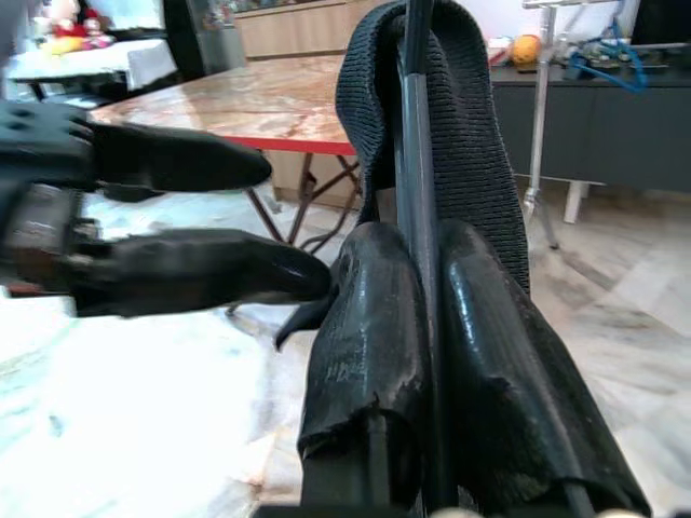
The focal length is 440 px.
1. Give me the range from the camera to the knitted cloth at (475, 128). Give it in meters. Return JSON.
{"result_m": 0.123}
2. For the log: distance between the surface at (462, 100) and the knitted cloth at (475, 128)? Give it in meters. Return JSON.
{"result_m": 0.009}
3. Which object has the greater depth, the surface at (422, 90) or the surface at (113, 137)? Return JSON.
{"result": "surface at (113, 137)"}
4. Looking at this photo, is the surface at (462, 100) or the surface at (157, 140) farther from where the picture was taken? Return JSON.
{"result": "surface at (157, 140)"}
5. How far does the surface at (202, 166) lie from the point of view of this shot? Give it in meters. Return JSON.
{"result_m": 0.197}
